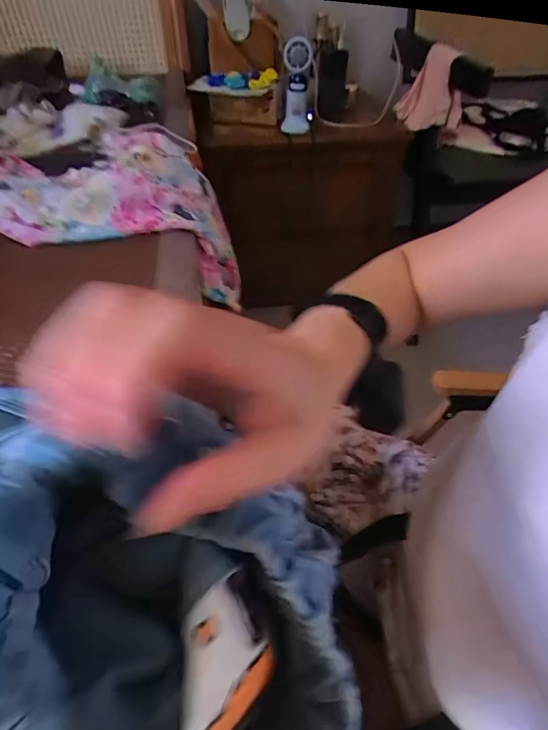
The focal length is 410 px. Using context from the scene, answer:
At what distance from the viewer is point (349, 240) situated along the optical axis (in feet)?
4.487

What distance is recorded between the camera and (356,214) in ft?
4.161

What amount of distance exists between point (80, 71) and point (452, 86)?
3.053ft

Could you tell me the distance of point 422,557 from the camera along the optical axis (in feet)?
0.988

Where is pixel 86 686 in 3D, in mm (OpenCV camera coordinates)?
(-63, 107, 138)

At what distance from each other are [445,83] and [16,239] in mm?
890

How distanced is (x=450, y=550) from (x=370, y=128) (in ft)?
3.206

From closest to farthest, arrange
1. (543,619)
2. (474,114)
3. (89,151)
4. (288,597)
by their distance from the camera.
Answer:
(288,597), (543,619), (89,151), (474,114)

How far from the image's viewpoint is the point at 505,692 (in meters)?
0.239

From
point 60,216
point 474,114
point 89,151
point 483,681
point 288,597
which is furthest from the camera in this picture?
point 474,114

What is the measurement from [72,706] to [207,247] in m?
0.508

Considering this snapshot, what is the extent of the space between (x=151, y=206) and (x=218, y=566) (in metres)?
0.500

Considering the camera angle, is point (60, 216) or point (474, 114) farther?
point (474, 114)

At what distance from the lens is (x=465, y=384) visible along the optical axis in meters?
0.495

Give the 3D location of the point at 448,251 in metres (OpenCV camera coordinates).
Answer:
(0.133, -0.086, 0.315)

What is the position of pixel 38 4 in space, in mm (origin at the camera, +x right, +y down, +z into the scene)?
(-449, -688, 788)

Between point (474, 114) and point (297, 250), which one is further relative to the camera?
point (297, 250)

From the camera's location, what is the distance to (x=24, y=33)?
3.089ft

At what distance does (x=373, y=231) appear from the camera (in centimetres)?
138.3

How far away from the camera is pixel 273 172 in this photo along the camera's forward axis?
98.9cm

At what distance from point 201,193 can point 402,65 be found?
77.2cm

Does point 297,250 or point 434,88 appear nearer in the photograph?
point 434,88

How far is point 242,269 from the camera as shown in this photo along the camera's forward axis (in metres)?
1.267
